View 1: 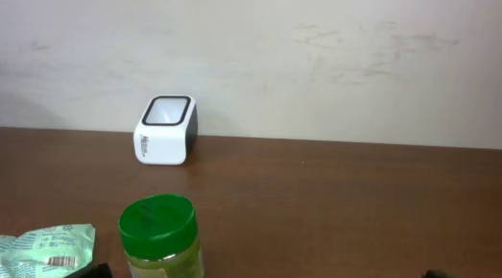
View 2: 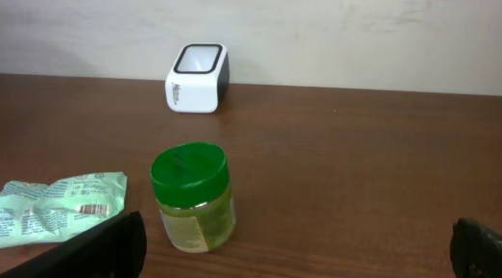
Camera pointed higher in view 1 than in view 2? Yes
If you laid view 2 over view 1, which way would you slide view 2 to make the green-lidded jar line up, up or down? Down
